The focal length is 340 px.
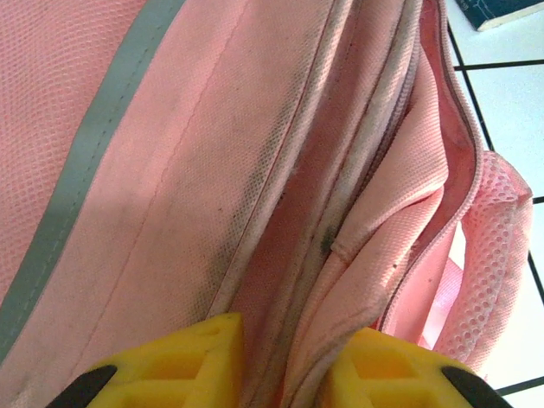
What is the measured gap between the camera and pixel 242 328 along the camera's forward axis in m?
0.087

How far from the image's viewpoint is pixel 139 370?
63mm

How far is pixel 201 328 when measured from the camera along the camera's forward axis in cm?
8.0

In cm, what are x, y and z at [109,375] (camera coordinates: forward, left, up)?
(6.1, 3.0, -3.1)

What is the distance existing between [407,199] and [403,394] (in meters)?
0.046

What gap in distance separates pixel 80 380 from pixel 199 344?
0.023 meters

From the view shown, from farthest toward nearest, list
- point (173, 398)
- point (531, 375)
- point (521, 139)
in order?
point (521, 139), point (531, 375), point (173, 398)

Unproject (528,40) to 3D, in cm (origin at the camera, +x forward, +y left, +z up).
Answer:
(25.3, -18.9, 12.1)

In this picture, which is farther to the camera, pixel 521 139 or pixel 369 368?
pixel 521 139

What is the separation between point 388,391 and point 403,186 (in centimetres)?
5.0

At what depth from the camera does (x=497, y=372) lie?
0.186 meters

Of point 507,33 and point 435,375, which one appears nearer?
point 435,375

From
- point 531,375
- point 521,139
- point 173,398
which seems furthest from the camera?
point 521,139

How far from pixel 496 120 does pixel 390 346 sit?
0.221 meters

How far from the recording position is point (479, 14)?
0.827 ft

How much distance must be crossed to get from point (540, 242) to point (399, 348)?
0.198m

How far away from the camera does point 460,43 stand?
243 millimetres

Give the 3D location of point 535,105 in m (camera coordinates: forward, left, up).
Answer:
(0.239, -0.185, 0.069)

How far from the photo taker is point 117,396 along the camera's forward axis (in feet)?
0.182

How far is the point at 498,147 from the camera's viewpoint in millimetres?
225

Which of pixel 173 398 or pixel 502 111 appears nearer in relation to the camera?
pixel 173 398

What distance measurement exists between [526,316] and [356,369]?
0.188m

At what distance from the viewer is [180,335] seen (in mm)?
76
